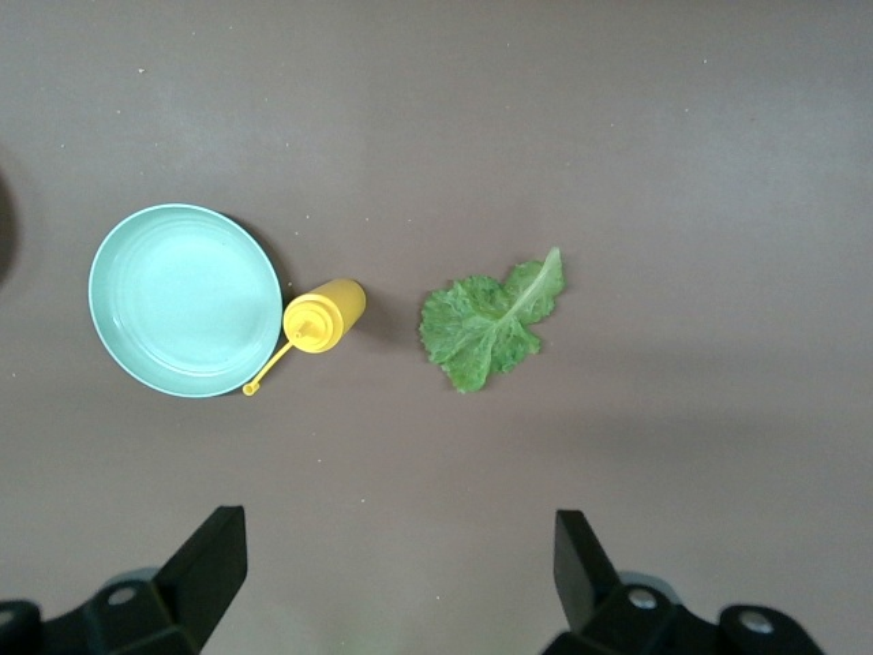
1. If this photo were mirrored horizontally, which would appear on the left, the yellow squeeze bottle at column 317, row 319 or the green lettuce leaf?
the green lettuce leaf
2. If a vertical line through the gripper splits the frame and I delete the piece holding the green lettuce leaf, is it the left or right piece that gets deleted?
right
